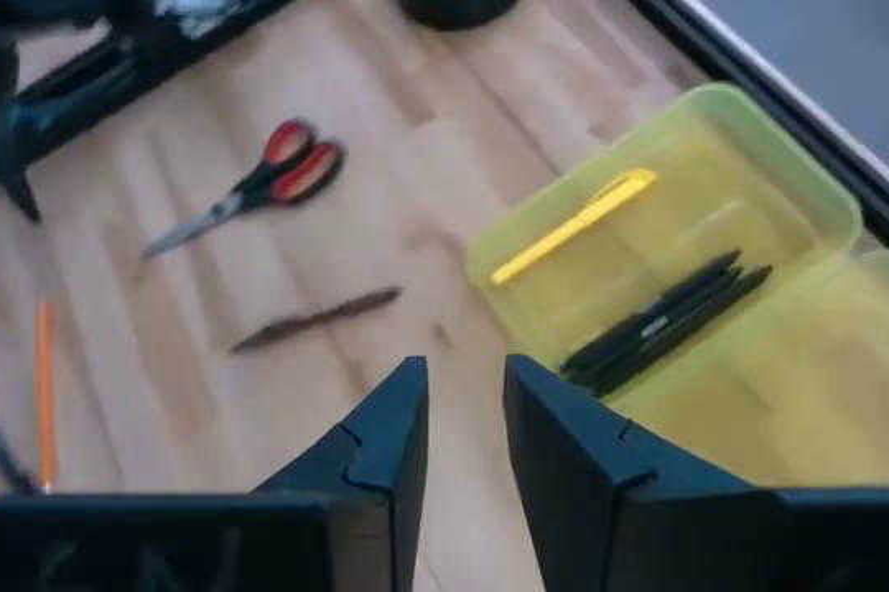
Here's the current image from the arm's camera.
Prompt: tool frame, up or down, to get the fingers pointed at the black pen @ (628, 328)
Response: Go down.

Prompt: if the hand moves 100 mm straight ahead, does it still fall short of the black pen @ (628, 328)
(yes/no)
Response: yes

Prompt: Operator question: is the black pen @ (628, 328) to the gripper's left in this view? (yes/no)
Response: no

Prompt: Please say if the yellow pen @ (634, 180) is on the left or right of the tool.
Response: The answer is right.

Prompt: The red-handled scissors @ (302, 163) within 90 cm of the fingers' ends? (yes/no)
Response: yes

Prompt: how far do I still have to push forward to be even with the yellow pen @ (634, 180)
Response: About 28.8 cm, forward only.

